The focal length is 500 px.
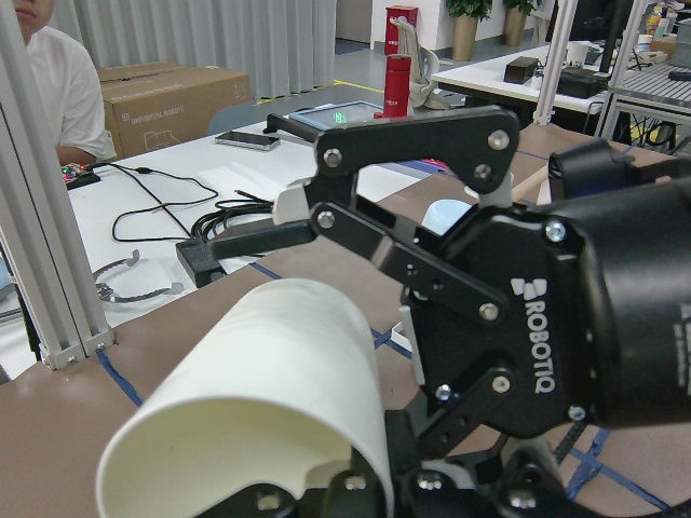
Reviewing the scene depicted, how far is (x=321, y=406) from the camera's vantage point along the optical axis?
11.3cm

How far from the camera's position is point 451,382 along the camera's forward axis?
6.55 inches

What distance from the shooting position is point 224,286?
0.664 m

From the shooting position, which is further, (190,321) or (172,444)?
(190,321)

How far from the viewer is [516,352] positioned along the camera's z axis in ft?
0.518

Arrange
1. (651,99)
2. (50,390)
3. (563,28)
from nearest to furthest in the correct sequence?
1. (50,390)
2. (563,28)
3. (651,99)

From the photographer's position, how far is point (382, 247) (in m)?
0.150

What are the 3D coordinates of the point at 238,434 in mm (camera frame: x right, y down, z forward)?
(-33, 52, 151)

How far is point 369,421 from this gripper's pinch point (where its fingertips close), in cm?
3.9

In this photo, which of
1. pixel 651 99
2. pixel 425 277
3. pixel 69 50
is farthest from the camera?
pixel 651 99

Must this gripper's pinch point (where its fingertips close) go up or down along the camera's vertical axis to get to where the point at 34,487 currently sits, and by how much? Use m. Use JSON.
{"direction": "down", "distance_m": 0.132}

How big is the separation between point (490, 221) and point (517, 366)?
0.048 m

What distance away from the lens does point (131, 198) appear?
104.9cm

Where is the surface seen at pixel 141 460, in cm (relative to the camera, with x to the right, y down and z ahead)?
(-5.6, 5.4, 13.5)

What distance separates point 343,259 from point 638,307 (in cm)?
60.9

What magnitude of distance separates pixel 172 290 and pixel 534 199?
536 millimetres

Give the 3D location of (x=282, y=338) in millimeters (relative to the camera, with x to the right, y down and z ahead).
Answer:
(-18, 21, 136)

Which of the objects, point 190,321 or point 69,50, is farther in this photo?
point 69,50

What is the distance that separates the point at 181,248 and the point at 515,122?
0.766 meters

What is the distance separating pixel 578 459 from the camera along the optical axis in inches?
17.92

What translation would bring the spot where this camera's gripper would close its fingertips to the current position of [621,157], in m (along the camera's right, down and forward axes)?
(0.097, -0.099, 0.040)

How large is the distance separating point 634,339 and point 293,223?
100 mm

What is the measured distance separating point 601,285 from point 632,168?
9.2 centimetres

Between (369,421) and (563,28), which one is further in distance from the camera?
(563,28)

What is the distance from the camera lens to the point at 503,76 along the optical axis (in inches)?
82.94

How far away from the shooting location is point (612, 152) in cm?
20.3

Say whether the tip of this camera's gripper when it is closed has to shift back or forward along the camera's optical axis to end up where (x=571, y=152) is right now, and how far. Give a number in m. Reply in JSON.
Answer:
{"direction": "forward", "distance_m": 0.050}
